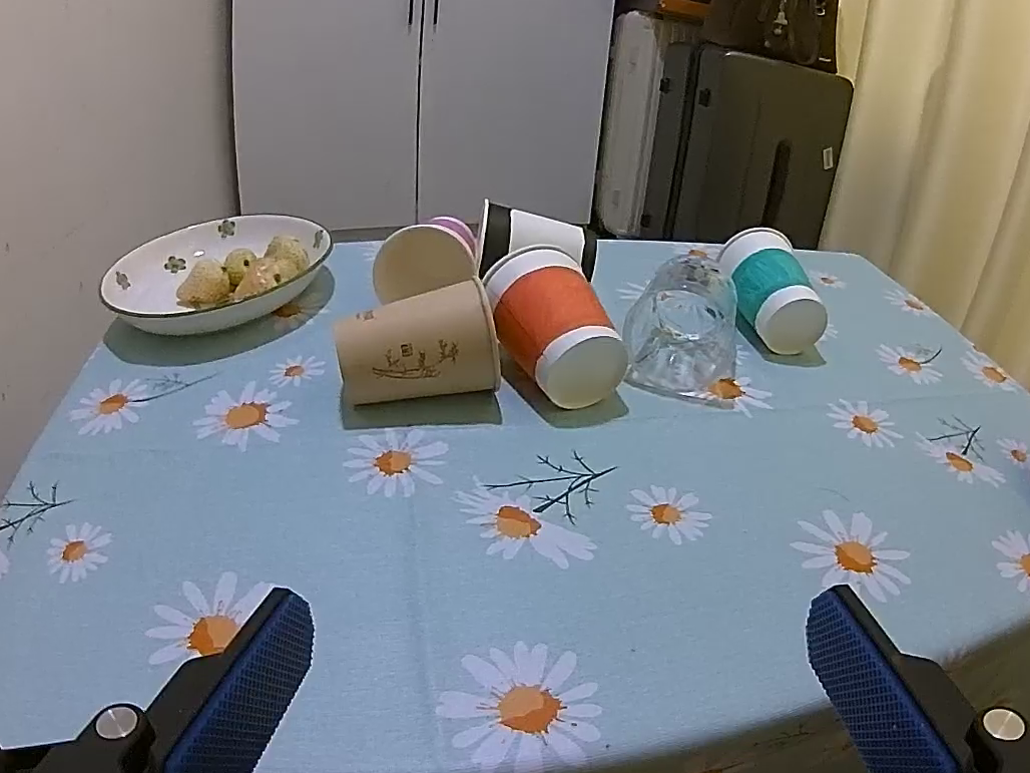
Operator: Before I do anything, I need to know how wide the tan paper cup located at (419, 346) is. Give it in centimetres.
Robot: 5.7
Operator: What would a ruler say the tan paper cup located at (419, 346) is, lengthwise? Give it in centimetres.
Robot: 8.9
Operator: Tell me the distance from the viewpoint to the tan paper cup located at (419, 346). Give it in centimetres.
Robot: 33.3
